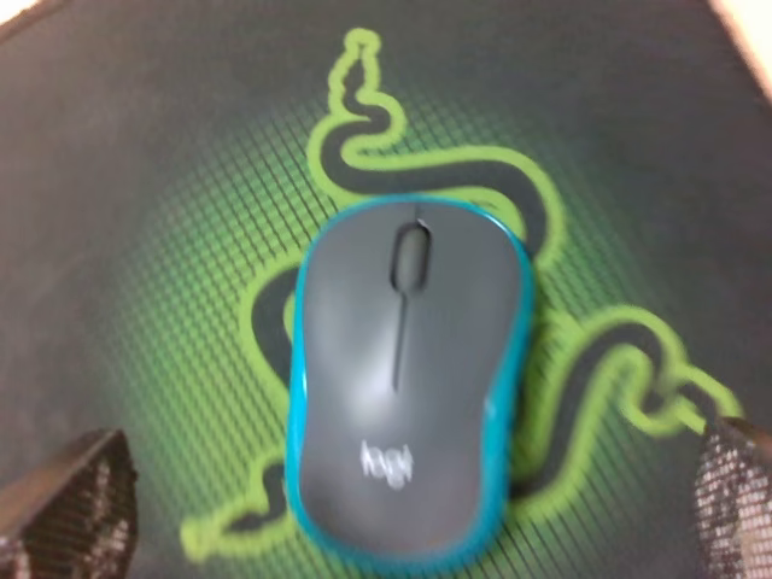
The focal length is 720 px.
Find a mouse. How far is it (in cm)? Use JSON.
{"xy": [411, 326], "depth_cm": 16.7}
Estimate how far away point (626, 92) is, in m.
0.20
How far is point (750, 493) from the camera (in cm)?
10.4
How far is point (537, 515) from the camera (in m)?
0.20
